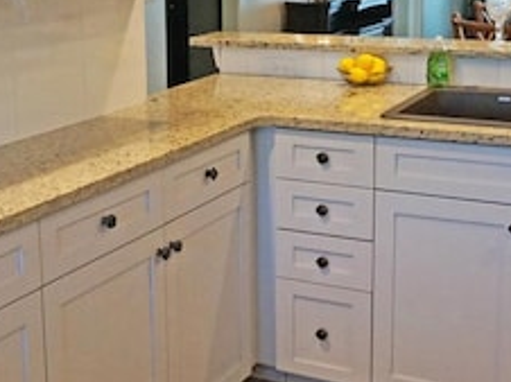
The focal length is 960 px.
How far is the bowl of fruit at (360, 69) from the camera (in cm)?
320.9
